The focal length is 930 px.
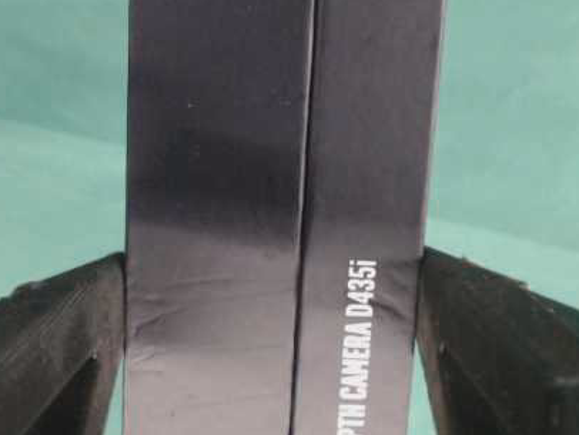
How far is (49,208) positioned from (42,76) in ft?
0.16

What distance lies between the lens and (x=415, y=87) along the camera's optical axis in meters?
0.14

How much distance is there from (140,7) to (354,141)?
3.9 cm

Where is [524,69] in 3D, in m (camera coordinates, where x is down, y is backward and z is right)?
(-0.052, -0.330, 0.083)

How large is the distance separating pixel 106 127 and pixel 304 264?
7.99 inches

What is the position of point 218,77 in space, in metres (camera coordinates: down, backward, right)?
(-0.022, -0.144, -0.011)

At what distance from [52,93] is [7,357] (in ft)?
0.82

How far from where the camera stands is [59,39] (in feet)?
1.08

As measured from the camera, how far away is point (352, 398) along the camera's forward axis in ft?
0.51

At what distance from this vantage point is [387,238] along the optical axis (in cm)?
15.0

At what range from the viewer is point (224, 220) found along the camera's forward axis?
0.15 meters

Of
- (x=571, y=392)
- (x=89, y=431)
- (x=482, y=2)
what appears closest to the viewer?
(x=571, y=392)

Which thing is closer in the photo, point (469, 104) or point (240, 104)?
point (240, 104)

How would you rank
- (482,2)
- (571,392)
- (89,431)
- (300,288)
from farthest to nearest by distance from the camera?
1. (482,2)
2. (300,288)
3. (89,431)
4. (571,392)

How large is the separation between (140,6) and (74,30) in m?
0.20

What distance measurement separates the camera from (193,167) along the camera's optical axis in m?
0.15

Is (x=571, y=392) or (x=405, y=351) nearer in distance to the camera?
(x=571, y=392)

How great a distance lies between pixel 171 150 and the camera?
0.477 ft

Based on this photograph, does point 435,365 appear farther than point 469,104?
No

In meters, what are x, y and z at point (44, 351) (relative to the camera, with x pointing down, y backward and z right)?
(0.016, -0.109, -0.029)

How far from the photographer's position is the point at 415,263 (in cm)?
14.4

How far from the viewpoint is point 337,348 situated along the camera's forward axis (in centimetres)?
15.4
